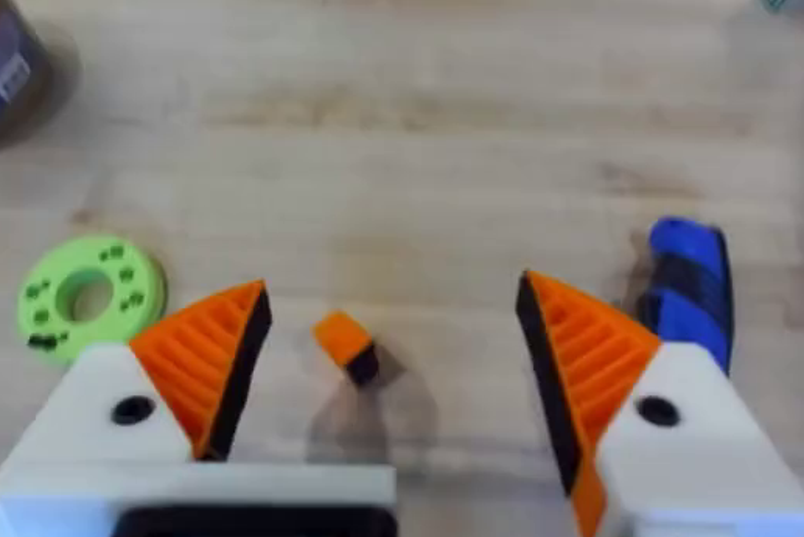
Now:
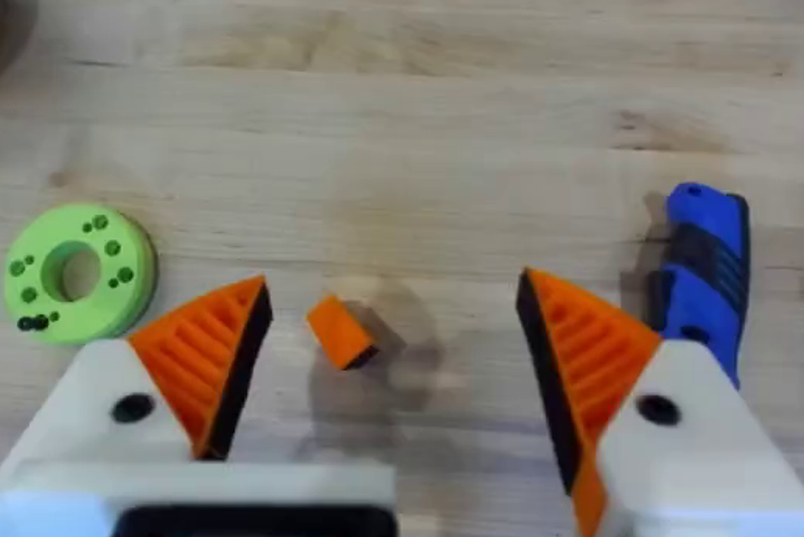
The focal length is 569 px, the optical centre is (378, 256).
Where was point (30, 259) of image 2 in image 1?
[46, 283]
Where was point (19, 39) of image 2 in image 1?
[60, 101]
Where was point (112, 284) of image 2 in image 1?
[123, 307]
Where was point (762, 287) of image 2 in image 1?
[748, 317]
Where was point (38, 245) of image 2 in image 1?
[54, 271]
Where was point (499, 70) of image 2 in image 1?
[489, 128]
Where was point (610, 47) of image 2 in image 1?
[586, 110]
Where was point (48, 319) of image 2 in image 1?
[58, 339]
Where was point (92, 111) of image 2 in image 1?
[119, 159]
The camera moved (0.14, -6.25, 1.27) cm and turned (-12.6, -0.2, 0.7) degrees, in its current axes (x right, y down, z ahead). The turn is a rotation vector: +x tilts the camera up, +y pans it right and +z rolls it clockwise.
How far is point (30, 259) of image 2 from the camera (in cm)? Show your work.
Same point in image 1: (46, 283)
Lens distortion: small
Corrected for the turn = (46, 283) rotated by (12.6, 0.2, -0.7) degrees = (44, 161)
Shift in y = 161 − 259 = -98 px
Pixels from centre = 161 − 256 = -95 px
Depth = (focal length × move down − pixels from centre × move ahead) ÷ shift = (569 × (-6.25) − (-95) × 1.27) ÷ (-98) = (-3556.25 − (-120.65)) ÷ (-98) = -3435.6 ÷ (-98) = 35.1 cm
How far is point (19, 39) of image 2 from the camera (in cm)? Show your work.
Same point in image 1: (60, 101)
Lens distortion: small
Corrected for the turn = (60, 101) rotated by (12.6, 0.2, -0.7) degrees = (31, -40)
Shift in y = -40 − 39 = -79 px
Pixels from centre = -40 − 256 = -296 px
Depth = (focal length × move down − pixels from centre × move ahead) ÷ shift = (569 × (-6.25) − (-296) × 1.27) ÷ (-79) = (-3556.25 − (-375.92)) ÷ (-79) = -3180.33 ÷ (-79) = 40.3 cm
